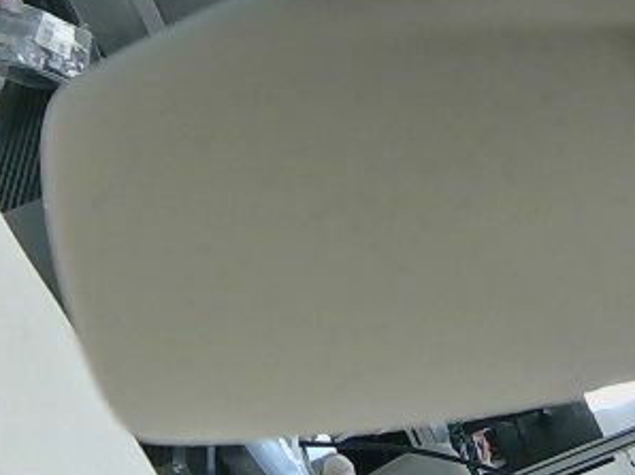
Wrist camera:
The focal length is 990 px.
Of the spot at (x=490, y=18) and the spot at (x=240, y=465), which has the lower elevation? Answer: spot at (x=240, y=465)
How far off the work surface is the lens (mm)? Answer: 194
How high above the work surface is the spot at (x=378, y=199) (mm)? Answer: 186
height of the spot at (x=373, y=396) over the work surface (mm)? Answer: 177
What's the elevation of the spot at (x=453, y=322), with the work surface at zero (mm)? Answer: 189
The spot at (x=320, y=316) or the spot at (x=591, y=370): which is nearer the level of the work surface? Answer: spot at (x=320, y=316)
